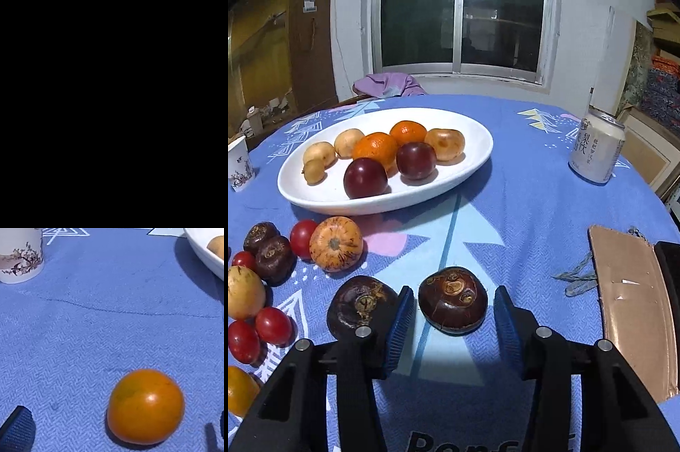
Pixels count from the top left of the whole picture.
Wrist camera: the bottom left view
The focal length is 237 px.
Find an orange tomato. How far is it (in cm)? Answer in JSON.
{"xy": [145, 406], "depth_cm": 10.1}
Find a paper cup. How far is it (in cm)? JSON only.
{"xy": [12, 234], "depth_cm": 17.2}
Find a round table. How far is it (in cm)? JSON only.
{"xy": [90, 306], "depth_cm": 19.0}
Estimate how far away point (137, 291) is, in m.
0.204
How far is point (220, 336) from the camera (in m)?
0.171
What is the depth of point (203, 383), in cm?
14.5
